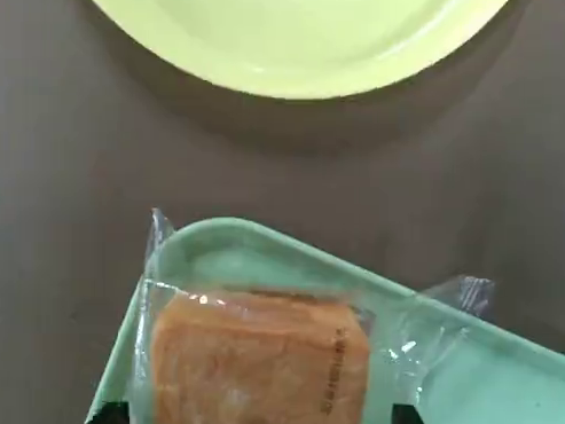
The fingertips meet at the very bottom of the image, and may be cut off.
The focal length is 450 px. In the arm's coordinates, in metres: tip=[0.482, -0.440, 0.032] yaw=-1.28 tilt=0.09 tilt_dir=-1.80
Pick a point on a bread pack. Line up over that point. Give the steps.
Bread pack: pixel (251, 403)
Spot straight below the gripper: (263, 410)
Offset right in the picture: about -0.004 m
Offset up in the picture: about 0.007 m
Picture right, in the arm's axes = (cos(yaw), sin(yaw)) = (cos(-1.28), sin(-1.28)) = (0.287, -0.958)
Picture up, in the arm's axes = (-sin(yaw), cos(yaw)) = (0.958, 0.287)
Move = offset right * picture right + offset up * picture up = -0.004 * (0.287, -0.958) + 0.007 * (0.958, 0.287) = (0.006, 0.006) m
New position = tip + move = (0.482, -0.440) + (0.006, 0.006) = (0.488, -0.434) m
Length of the move = sqrt(0.006^2 + 0.006^2) = 0.008 m
Lined up already (within 0.02 m)? 0.008 < 0.02, so yes
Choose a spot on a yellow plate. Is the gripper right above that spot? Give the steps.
Yellow plate: pixel (308, 30)
Spot straight below the gripper: (263, 410)
Offset right in the picture: about 0.019 m
Offset up in the picture: about 0.134 m
Picture right, in the arm's axes = (cos(yaw), sin(yaw)) = (cos(-1.28), sin(-1.28)) = (0.287, -0.958)
Picture up, in the arm's axes = (-sin(yaw), cos(yaw)) = (0.958, 0.287)
Move = offset right * picture right + offset up * picture up = 0.019 * (0.287, -0.958) + 0.134 * (0.958, 0.287) = (0.134, 0.020) m
New position = tip + move = (0.482, -0.440) + (0.134, 0.020) = (0.616, -0.420) m
Length of the move = sqrt(0.134^2 + 0.020^2) = 0.135 m
Lined up (within 0.02 m)? 0.135 >= 0.02, so no
